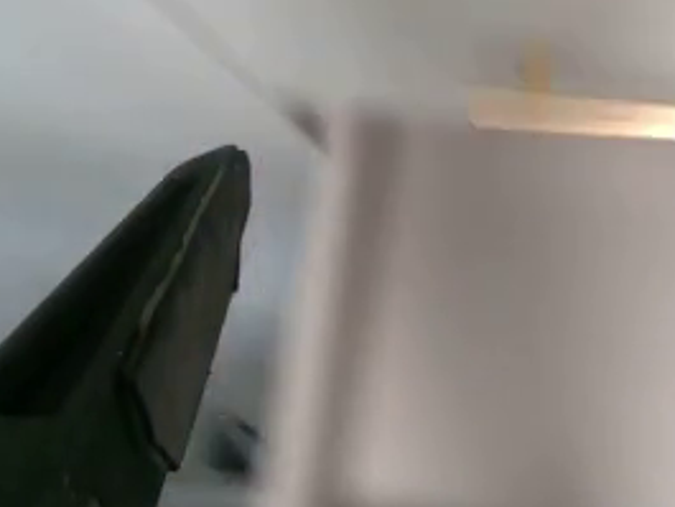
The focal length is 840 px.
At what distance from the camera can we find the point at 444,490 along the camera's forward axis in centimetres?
60.8

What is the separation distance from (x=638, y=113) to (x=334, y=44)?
13.1cm

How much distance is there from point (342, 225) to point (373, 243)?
5.3cm

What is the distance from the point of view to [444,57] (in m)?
0.317

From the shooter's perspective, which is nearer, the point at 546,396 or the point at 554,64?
the point at 554,64

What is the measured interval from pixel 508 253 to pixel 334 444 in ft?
0.634

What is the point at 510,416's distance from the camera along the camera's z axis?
0.602m

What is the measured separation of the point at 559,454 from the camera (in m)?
0.588

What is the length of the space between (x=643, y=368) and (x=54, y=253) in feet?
2.620

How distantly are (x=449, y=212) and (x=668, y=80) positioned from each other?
0.324m

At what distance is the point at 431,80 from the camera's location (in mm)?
349

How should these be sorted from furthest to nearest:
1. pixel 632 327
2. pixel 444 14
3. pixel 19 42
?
pixel 632 327 > pixel 19 42 > pixel 444 14

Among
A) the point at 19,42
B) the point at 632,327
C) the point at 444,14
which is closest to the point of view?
the point at 444,14

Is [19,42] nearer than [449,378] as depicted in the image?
Yes

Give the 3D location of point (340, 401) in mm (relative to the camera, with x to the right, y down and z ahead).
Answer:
(4, 89, 525)

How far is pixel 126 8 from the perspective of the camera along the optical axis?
1.041 ft

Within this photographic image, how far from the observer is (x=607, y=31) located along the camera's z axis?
0.267 meters

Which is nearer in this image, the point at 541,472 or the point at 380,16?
the point at 380,16

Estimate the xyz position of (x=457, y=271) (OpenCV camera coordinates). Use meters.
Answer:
(0.090, 0.013, 0.622)

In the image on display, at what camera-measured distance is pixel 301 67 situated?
0.357 m

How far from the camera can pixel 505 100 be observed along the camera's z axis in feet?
1.145

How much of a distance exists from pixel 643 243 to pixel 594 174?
6.2 cm

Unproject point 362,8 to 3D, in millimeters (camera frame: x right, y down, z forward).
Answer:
(9, -83, 280)
